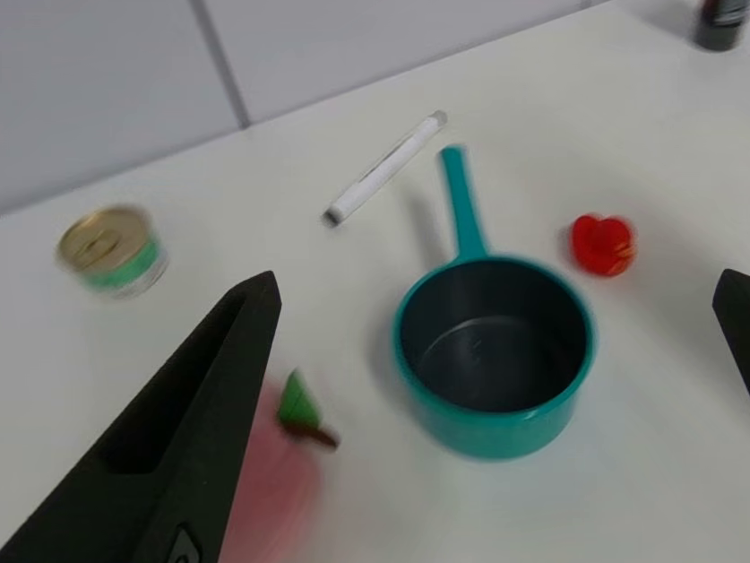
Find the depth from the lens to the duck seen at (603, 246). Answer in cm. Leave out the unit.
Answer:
39.6
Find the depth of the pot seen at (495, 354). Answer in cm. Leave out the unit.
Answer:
37.6
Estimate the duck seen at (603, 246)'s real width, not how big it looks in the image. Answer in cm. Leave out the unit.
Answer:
4.7
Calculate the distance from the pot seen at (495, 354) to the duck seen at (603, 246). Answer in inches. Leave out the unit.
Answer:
4.2
